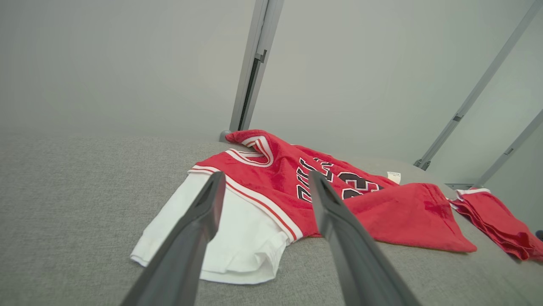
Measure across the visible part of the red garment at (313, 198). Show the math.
Physical span ≈ 40.4 cm
Edges: (199, 162), (475, 250)
Span in the image = √((475 - 199)² + (250 - 162)²) = 290 px
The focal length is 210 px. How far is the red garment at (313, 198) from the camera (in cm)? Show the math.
Depth = focal length × physical span / span in the image = 210 × 40.4 / 290 = 29.3 cm
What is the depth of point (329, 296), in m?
0.18
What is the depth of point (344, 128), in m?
0.84
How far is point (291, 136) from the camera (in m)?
0.79
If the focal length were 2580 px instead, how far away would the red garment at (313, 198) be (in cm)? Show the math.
Depth = focal length × physical span / span in the image = 2580 × 40.4 / 290 = 359.4 cm
